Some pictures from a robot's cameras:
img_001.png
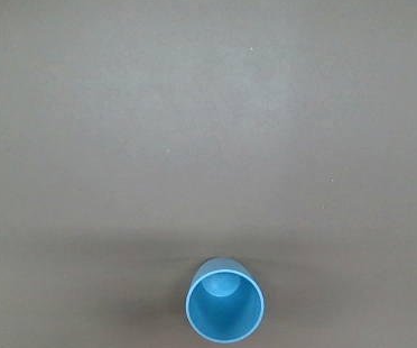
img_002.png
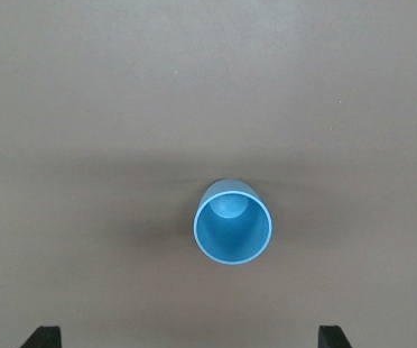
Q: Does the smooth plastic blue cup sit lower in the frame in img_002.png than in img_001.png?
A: no
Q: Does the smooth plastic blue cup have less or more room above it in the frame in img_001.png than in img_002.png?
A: more
